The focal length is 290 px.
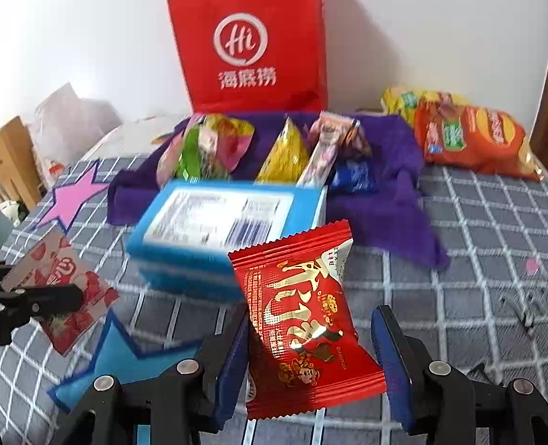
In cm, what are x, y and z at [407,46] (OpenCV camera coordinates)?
(22.4, -32.1, 41.4)

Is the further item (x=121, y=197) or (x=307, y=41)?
(x=307, y=41)

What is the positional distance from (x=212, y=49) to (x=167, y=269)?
346 millimetres

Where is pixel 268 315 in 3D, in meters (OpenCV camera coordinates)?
(-0.003, 0.034, 0.104)

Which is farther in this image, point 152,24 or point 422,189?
point 152,24

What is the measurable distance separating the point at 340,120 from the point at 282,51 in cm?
15.6

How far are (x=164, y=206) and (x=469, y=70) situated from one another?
55.2 cm

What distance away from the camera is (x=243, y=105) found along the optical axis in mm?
449

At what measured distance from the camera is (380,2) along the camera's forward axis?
373 mm

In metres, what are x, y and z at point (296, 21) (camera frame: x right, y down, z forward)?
(0.020, -0.278, 0.335)

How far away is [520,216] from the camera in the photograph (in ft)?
0.815

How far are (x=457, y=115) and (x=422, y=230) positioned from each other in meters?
0.209

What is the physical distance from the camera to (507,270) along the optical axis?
202mm

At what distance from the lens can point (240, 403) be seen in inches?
6.56

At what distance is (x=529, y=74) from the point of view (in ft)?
1.159

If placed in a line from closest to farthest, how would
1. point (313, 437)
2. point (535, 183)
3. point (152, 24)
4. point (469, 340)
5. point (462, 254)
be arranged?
point (313, 437) < point (469, 340) < point (462, 254) < point (535, 183) < point (152, 24)

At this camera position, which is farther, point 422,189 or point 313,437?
point 422,189

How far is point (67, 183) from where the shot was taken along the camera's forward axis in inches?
17.76

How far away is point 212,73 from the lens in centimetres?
42.0

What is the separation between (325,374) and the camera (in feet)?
0.289

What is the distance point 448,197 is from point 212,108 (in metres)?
0.388

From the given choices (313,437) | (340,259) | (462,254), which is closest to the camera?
(340,259)

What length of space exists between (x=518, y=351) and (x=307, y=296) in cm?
19.0
